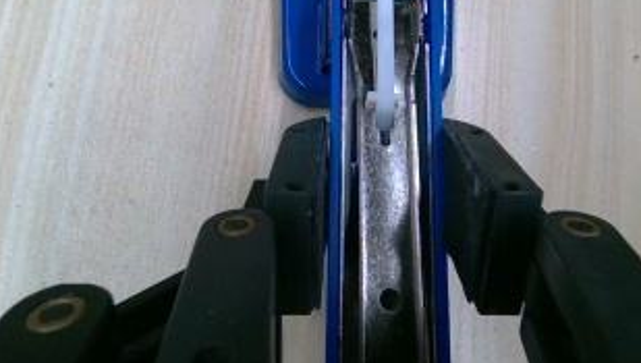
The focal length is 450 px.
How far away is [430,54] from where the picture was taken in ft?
0.304

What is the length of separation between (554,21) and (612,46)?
0.022 metres

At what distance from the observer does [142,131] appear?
5.06 inches

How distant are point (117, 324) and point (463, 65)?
0.382ft

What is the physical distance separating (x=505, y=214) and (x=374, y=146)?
30 mm

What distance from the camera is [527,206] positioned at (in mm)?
70

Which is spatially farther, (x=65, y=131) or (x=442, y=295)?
(x=65, y=131)

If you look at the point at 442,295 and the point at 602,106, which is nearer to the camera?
the point at 442,295

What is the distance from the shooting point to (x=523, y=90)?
13.6 centimetres

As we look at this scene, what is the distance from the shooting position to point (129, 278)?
0.403ft

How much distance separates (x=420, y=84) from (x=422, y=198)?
2.4 cm

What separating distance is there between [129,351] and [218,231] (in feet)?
0.066

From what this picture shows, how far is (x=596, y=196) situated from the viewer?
13.3 centimetres

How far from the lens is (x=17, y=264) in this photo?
122 mm

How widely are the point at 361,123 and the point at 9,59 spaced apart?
0.105 m

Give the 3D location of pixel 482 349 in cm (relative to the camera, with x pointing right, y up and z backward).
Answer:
(4.5, -4.7, -12.5)

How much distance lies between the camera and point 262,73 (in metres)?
0.133

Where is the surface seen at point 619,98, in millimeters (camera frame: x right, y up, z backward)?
(97, 27, -138)

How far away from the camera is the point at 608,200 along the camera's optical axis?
0.133 meters

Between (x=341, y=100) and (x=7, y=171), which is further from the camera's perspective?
(x=7, y=171)

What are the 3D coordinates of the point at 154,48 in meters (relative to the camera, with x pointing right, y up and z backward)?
(-0.048, 0.039, -0.132)
